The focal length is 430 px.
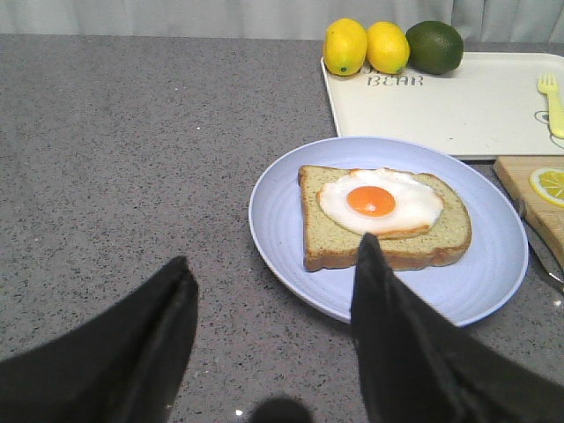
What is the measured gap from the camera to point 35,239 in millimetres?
372

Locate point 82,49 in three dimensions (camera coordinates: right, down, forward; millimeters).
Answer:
(-307, -218, 668)

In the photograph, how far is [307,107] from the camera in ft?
1.822

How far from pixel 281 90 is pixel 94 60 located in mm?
286

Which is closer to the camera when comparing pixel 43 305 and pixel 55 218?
pixel 43 305

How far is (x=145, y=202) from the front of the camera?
410mm

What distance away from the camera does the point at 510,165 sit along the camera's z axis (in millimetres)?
442

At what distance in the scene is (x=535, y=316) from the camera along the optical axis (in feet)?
1.072

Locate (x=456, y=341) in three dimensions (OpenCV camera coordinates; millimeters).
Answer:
(31, 27, 79)

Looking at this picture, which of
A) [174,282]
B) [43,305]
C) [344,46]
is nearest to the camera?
[174,282]

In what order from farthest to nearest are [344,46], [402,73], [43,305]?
[402,73] > [344,46] > [43,305]

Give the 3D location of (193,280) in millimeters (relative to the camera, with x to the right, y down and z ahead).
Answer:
(-23, 23, 110)

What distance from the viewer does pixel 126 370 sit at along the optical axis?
0.244ft

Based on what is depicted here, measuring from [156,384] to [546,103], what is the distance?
24.70 inches

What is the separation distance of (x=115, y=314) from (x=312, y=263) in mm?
263

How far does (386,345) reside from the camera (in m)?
0.095

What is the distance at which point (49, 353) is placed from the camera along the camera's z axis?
0.070m

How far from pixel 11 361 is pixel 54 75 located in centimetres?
63.0

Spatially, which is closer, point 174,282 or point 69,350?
point 69,350

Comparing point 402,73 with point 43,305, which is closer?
point 43,305

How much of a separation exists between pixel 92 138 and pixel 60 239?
15.5 centimetres

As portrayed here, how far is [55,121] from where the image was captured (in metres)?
0.515

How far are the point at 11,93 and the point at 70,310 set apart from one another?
0.378 metres
